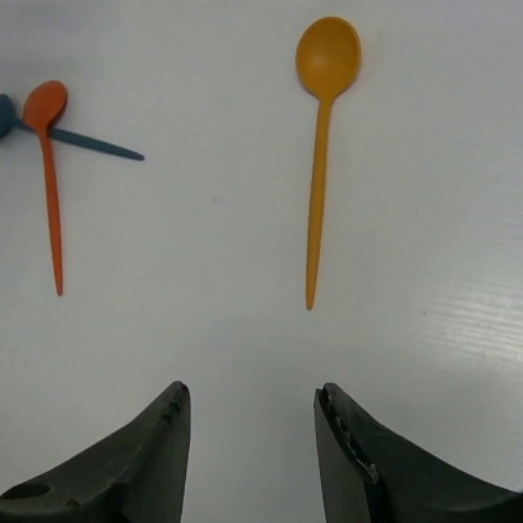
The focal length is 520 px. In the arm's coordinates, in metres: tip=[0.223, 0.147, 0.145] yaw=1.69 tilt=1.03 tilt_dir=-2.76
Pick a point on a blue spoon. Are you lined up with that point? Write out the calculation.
Blue spoon: pixel (0, 118)
Spot straight below the gripper: (362, 385)
Error right in the image ≈ -0.285 m
Error up in the image ≈ 0.216 m
Image right, in the arm's axes = (cos(yaw), sin(yaw)) = (cos(1.69), sin(1.69)) = (-0.119, 0.993)
Image up, in the arm's axes = (-sin(yaw), cos(yaw)) = (-0.993, -0.119)
Move = error right · image right + error up · image up = -0.285 · (-0.119, 0.993) + 0.216 · (-0.993, -0.119) = (-0.181, -0.309) m
New position = tip + move = (0.223, 0.147) + (-0.181, -0.309) = (0.042, -0.162) m
Length of the move = √((-0.181)² + (-0.309)²) = 0.358 m
Lined up (within 0.02 m)? 0.358 ≥ 0.02, so no
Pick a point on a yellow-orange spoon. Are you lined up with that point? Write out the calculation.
Yellow-orange spoon: pixel (329, 45)
Spot straight below the gripper: (362, 385)
Error right in the image ≈ -0.011 m
Error up in the image ≈ 0.206 m
Image right, in the arm's axes = (cos(yaw), sin(yaw)) = (cos(1.69), sin(1.69)) = (-0.119, 0.993)
Image up, in the arm's axes = (-sin(yaw), cos(yaw)) = (-0.993, -0.119)
Move = error right · image right + error up · image up = -0.011 · (-0.119, 0.993) + 0.206 · (-0.993, -0.119) = (-0.203, -0.035) m
New position = tip + move = (0.223, 0.147) + (-0.203, -0.035) = (0.020, 0.112) m
Length of the move = √((-0.203)² + (-0.035)²) = 0.206 m
Lined up (within 0.02 m)? 0.206 ≥ 0.02, so no
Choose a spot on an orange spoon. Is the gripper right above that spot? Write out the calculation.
Orange spoon: pixel (45, 105)
Spot straight below the gripper: (362, 385)
Error right in the image ≈ -0.240 m
Error up in the image ≈ 0.218 m
Image right, in the arm's axes = (cos(yaw), sin(yaw)) = (cos(1.69), sin(1.69)) = (-0.119, 0.993)
Image up, in the arm's axes = (-sin(yaw), cos(yaw)) = (-0.993, -0.119)
Move = error right · image right + error up · image up = -0.240 · (-0.119, 0.993) + 0.218 · (-0.993, -0.119) = (-0.188, -0.264) m
New position = tip + move = (0.223, 0.147) + (-0.188, -0.264) = (0.035, -0.117) m
Length of the move = √((-0.188)² + (-0.264)²) = 0.324 m
Lined up (within 0.02 m)? 0.324 ≥ 0.02, so no
